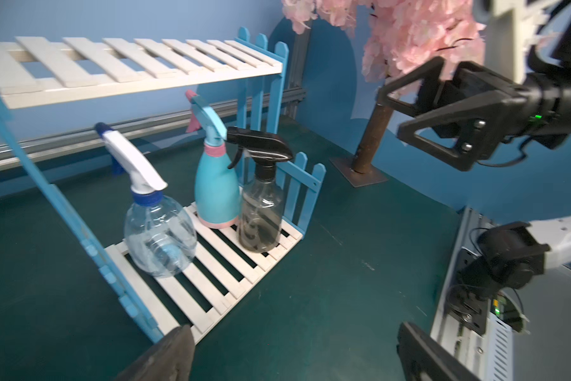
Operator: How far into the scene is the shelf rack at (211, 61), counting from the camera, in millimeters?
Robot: roughly 221 mm
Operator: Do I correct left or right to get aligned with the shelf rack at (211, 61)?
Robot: left
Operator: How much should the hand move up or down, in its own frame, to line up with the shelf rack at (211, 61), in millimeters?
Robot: up by 110 mm
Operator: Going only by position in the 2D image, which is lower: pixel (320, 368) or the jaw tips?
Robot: pixel (320, 368)
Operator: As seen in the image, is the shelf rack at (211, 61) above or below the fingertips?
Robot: above
